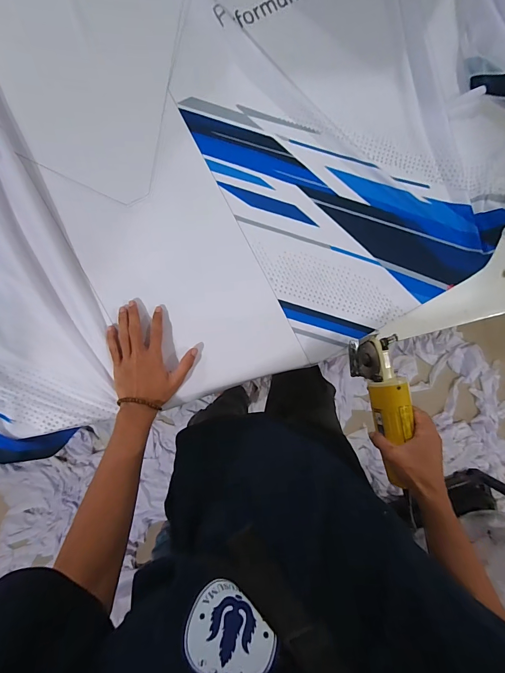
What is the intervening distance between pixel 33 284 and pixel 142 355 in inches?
7.97

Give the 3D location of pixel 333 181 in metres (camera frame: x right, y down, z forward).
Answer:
(0.145, -0.278, 0.586)

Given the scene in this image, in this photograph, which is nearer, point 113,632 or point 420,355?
point 113,632

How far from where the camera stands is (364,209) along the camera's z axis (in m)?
0.591

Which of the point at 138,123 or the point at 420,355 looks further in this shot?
the point at 420,355

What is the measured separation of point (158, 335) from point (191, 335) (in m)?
0.056

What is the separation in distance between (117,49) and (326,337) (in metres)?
0.585

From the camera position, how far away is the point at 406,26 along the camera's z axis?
1.932ft

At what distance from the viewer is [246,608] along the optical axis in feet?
0.695

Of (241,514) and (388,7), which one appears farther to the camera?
(388,7)

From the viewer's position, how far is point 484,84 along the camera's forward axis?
591 millimetres

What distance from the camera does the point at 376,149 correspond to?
1.942 ft

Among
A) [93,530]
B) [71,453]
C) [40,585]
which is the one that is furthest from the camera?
[71,453]

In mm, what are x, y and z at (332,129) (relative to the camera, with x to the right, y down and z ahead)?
(140, -364, 572)

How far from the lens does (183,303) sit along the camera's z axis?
0.563 m

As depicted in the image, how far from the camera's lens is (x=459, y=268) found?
0.615 meters

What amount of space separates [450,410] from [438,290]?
1092mm

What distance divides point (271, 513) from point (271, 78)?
2.180 feet

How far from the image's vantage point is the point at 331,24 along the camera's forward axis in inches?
22.64

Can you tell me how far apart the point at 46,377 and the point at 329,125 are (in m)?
0.643

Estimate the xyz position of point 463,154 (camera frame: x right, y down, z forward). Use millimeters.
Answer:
(392, -339, 607)

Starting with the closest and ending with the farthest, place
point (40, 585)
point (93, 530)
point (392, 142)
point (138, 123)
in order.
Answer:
point (40, 585)
point (93, 530)
point (138, 123)
point (392, 142)

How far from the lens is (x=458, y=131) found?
1.981 ft
